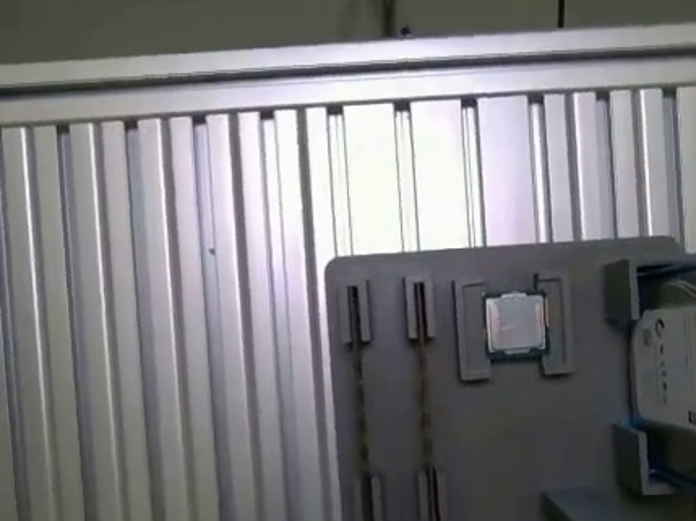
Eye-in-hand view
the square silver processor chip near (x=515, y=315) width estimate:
1.3in
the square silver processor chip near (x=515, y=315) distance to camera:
14.1in
